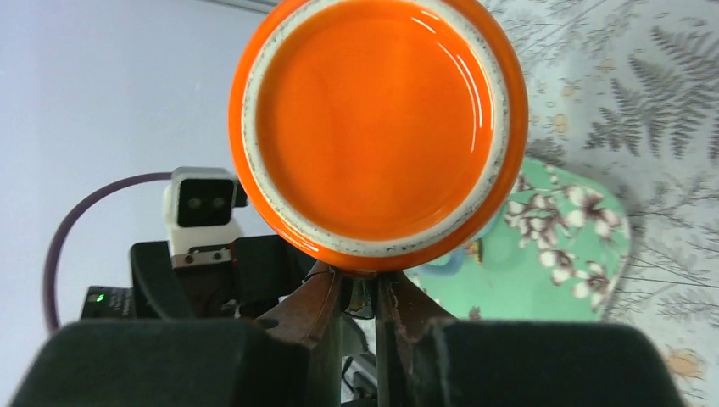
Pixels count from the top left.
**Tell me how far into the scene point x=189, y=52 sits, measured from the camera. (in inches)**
About 28.9in

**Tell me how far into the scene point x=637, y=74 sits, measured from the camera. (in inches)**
About 10.0in

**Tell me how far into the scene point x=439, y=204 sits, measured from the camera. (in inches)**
About 3.8in

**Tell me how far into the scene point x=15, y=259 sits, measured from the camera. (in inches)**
About 24.4in

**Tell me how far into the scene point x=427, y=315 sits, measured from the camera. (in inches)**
About 3.1in

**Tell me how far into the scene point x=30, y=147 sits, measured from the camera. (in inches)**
About 24.7in

